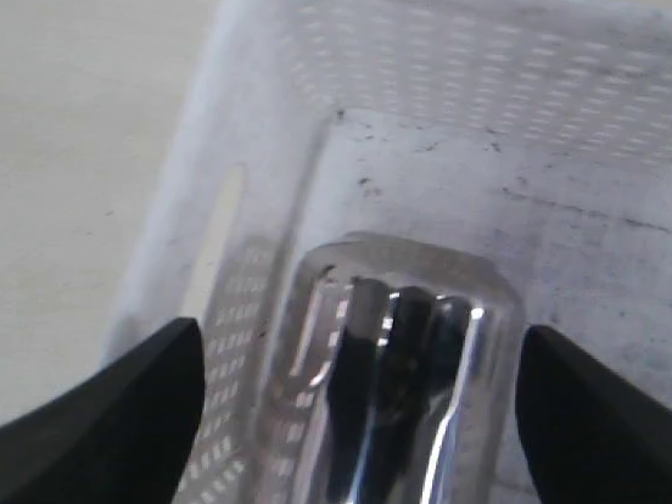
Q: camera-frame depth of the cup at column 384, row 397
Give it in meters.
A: Relative to the camera, the cup at column 384, row 397 sits at a depth of 0.142m.
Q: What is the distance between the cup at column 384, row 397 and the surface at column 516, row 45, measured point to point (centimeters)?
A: Going straight from the cup at column 384, row 397 to the surface at column 516, row 45 covers 8.9cm.
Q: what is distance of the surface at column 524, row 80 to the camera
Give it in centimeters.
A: The z-distance from the camera to the surface at column 524, row 80 is 15.7cm.
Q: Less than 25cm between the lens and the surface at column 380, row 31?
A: yes
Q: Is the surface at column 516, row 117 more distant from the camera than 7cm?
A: yes
